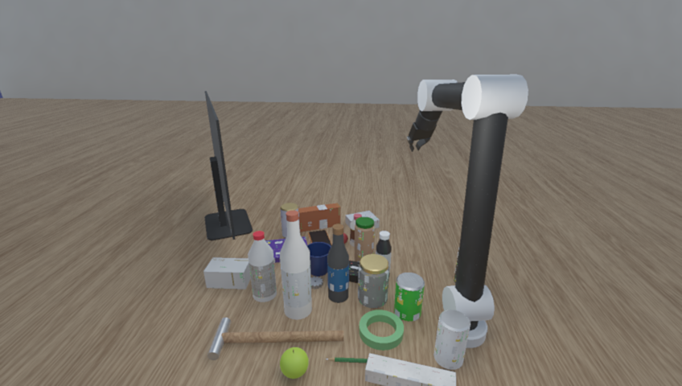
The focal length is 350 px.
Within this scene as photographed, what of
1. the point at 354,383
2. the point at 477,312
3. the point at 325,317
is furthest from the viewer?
the point at 325,317

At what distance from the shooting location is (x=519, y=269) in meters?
1.153

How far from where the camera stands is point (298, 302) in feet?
3.048

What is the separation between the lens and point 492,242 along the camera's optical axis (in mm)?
1306

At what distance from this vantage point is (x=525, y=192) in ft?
5.654

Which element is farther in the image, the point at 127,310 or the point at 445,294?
the point at 127,310

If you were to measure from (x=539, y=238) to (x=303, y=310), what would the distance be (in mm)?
939

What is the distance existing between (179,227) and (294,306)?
719 millimetres

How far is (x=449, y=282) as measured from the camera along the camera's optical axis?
1.093 m

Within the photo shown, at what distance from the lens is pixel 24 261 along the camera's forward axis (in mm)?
1196

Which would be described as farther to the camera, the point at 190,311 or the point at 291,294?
the point at 190,311

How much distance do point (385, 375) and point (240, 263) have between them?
54.6 cm

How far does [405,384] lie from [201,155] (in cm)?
193.4

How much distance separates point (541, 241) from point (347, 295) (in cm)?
78.7

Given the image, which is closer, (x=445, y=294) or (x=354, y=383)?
(x=354, y=383)

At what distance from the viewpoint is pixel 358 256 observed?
3.837 ft

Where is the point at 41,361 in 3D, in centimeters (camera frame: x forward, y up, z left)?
(82.9, -39.3, 70.0)

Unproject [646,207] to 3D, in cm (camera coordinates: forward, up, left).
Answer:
(157.7, -6.3, -135.6)

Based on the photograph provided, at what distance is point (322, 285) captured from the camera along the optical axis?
3.544 feet

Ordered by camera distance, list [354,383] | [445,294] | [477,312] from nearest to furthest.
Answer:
[354,383] < [477,312] < [445,294]

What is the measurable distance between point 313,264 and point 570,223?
3.522 feet

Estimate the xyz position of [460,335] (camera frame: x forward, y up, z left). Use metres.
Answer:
(0.762, -0.306, -0.256)

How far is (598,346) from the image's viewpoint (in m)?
0.867
